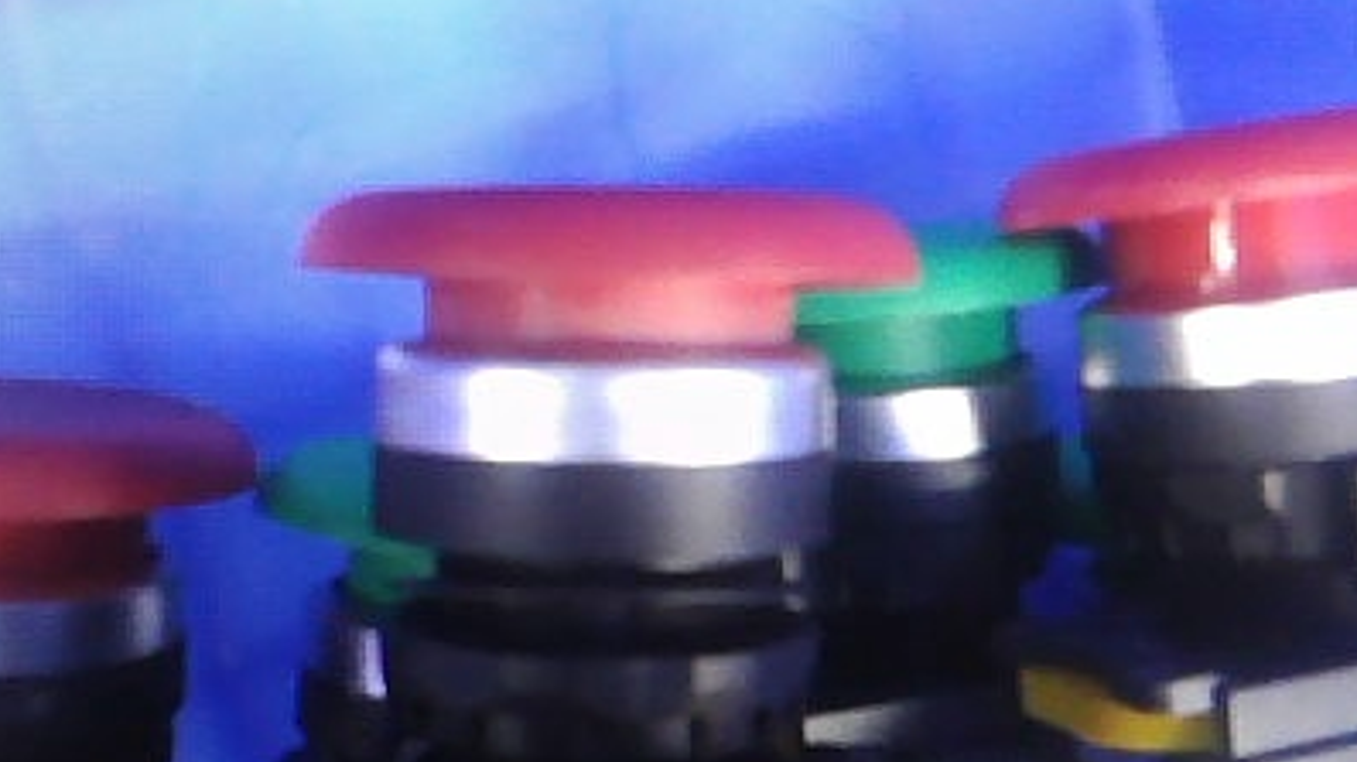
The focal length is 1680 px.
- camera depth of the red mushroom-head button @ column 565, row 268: 3.7 inches.
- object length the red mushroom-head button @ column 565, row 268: 1.4 inches.
